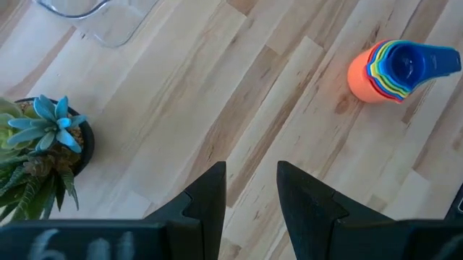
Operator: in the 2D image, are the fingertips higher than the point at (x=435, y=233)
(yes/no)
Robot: yes
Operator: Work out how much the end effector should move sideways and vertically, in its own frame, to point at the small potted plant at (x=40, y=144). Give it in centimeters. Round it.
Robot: left 19 cm and down 3 cm
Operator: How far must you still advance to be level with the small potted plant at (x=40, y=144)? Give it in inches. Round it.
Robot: roughly 4 in
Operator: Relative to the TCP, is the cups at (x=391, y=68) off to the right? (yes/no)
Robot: yes
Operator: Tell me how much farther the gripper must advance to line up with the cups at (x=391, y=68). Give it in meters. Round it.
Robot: roughly 0.21 m
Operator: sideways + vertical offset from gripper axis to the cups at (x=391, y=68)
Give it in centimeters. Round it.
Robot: right 19 cm and up 3 cm
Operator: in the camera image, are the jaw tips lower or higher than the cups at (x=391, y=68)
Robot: lower
